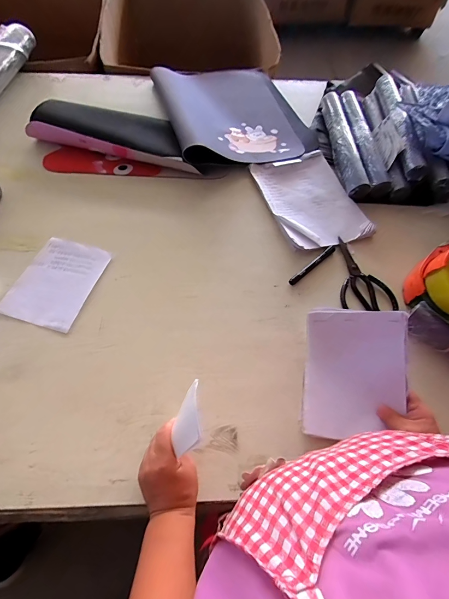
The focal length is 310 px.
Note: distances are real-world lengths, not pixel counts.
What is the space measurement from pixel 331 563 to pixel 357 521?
35mm

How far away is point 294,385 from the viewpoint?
1.740 ft

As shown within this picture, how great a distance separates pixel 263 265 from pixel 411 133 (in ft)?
1.763

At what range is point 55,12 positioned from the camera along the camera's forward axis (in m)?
1.445

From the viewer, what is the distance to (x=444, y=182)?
2.364ft

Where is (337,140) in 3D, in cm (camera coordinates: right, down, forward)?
(29.7, -41.8, 80.3)

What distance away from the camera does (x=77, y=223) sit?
0.678 metres

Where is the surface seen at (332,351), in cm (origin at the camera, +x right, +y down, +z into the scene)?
(18.7, 8.9, 52.8)

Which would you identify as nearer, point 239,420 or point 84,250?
point 239,420

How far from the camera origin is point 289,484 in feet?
0.921

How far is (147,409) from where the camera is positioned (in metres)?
0.506

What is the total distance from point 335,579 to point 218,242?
1.899 ft

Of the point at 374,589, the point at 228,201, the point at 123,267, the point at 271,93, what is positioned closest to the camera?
the point at 374,589

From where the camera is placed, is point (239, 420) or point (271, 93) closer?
point (239, 420)

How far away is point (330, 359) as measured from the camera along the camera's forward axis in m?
0.528

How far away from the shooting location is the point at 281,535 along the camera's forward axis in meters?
0.234

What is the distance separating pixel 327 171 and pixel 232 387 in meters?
0.598

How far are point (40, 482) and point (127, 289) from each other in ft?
1.107

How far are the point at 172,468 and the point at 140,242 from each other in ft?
1.482

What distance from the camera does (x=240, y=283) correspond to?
0.630 meters

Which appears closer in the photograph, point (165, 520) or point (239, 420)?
point (165, 520)

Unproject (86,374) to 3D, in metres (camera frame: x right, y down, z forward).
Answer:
(-0.238, 0.128, 0.527)

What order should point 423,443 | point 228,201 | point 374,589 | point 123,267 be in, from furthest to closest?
point 228,201 → point 123,267 → point 423,443 → point 374,589
